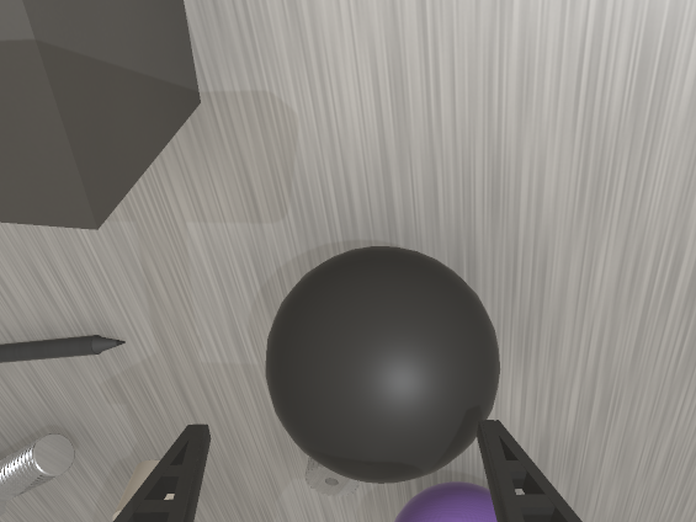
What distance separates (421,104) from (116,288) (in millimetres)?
131

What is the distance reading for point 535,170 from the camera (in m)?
0.17

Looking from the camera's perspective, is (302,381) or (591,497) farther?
(591,497)

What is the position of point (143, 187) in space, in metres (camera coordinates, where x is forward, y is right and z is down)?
(0.187, -0.065, -0.023)

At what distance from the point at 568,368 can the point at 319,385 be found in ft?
0.35

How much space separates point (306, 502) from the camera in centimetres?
29.0

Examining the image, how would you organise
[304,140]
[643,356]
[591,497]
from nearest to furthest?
[304,140] → [643,356] → [591,497]

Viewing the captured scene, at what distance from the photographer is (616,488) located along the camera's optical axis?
0.25 m

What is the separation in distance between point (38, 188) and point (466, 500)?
0.19 meters

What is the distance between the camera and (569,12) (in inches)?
5.50

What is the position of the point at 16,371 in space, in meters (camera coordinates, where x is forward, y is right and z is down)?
(0.257, -0.145, 0.048)

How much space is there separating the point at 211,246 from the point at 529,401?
13.0 cm

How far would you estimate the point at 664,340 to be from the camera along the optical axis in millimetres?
196

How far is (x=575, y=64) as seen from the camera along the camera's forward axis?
147 millimetres

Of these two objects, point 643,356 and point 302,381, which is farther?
point 643,356

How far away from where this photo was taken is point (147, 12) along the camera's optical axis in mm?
131

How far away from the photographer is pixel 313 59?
0.15 meters

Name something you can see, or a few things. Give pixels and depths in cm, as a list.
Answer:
- pen (30, 351): 23.5 cm
- block (60, 91): 10.2 cm
- ball (382, 365): 13.9 cm
